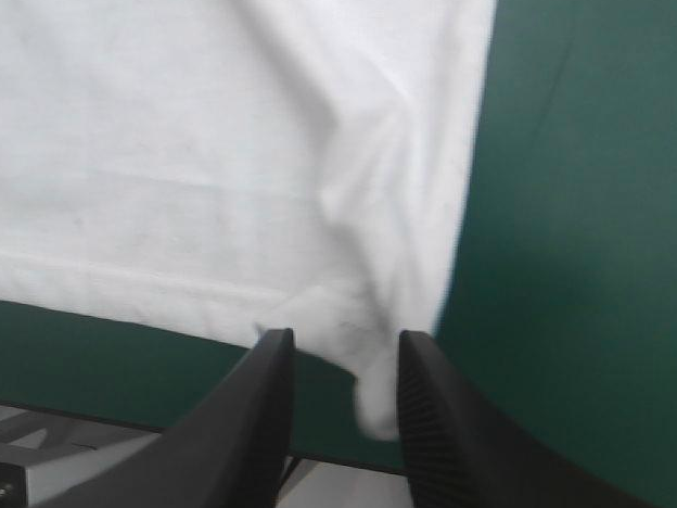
[INFO] the spot at (349, 362) camera distance: 19 centimeters
[INFO] more distant: the spot at (561, 183) or the spot at (33, 274): the spot at (33, 274)
[INFO] lens-to-spot at (334, 174) distance: 17 centimeters
[INFO] the spot at (37, 327) depth value: 21 centimeters
[INFO] the spot at (33, 274) to the spot at (18, 32) straight line: 9 centimeters
[INFO] depth to the spot at (18, 32): 18 centimeters
[INFO] the spot at (142, 246) depth from viewpoint: 19 centimeters
